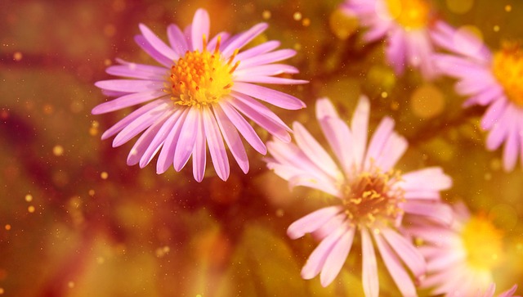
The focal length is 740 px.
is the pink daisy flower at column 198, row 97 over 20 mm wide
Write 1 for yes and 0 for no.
1
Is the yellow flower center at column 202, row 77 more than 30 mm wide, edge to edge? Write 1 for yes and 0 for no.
0
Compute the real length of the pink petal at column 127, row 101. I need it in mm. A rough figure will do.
Estimated 11 mm.
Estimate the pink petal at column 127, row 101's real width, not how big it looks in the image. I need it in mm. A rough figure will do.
Just about 2 mm.
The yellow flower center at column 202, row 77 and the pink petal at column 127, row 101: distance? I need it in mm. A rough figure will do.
Estimated: 12 mm.
